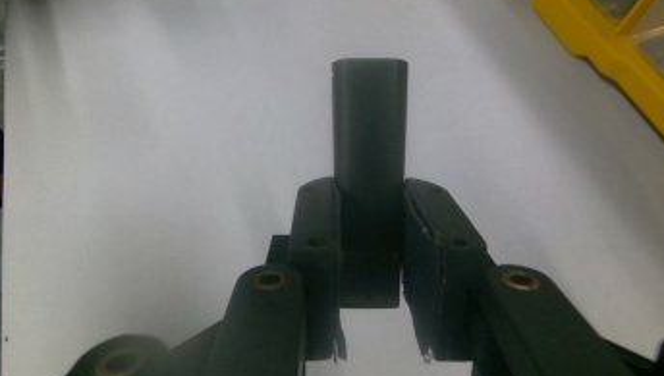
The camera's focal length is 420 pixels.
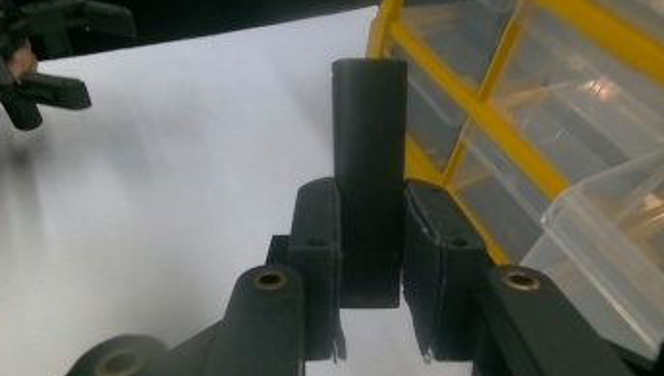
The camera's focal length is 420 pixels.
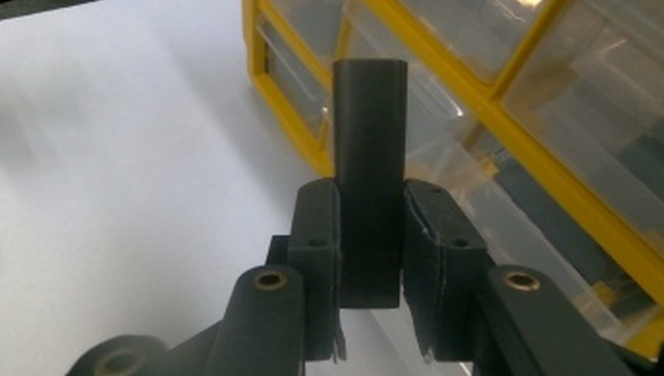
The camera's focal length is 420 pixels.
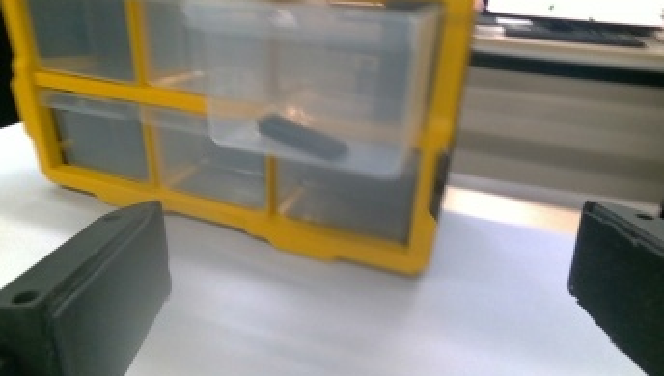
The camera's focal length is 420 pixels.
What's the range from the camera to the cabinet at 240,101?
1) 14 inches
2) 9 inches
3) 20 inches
2
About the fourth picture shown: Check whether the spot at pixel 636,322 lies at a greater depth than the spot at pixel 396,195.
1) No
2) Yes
1
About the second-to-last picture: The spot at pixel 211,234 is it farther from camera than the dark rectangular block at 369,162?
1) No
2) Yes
2
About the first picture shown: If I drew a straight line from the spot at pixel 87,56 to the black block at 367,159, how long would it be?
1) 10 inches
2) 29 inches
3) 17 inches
1
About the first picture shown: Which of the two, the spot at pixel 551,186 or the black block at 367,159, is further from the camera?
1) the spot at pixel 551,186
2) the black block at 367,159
1
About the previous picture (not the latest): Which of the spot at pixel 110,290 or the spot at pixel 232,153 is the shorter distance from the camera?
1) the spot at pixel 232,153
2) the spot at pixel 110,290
2
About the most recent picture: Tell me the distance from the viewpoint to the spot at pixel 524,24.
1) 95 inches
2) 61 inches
2
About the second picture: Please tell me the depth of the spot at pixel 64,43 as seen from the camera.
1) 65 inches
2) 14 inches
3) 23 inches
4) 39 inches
2
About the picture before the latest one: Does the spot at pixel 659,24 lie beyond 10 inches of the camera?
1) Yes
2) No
2
